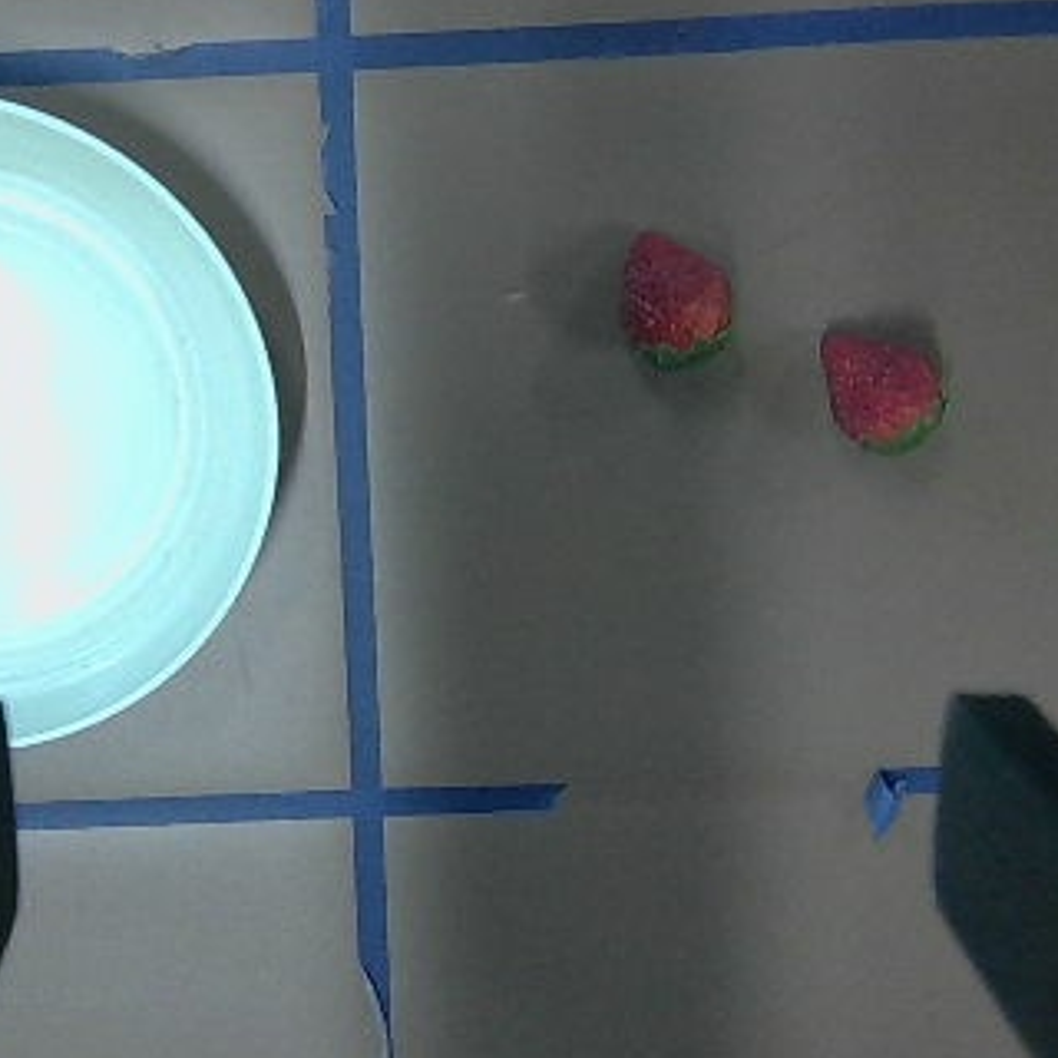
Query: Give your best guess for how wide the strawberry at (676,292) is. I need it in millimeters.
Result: approximately 29 millimeters
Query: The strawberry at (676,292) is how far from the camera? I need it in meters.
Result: approximately 0.431 meters
